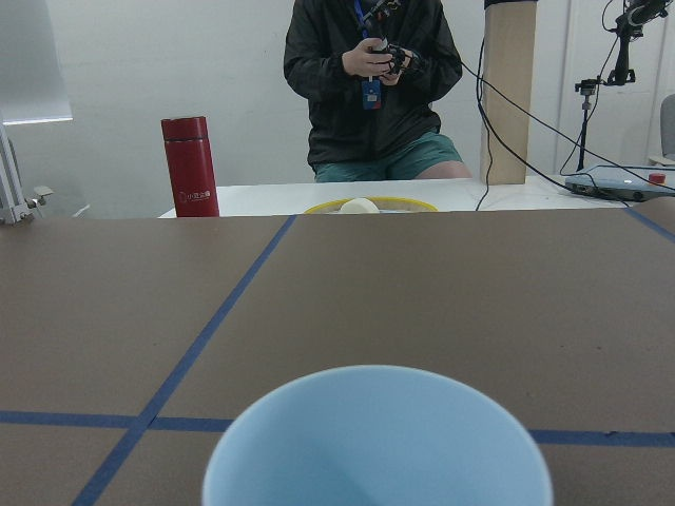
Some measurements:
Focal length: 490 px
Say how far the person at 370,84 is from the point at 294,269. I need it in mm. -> 1140
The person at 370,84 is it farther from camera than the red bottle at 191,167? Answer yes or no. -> yes
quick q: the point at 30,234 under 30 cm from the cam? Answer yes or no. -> no
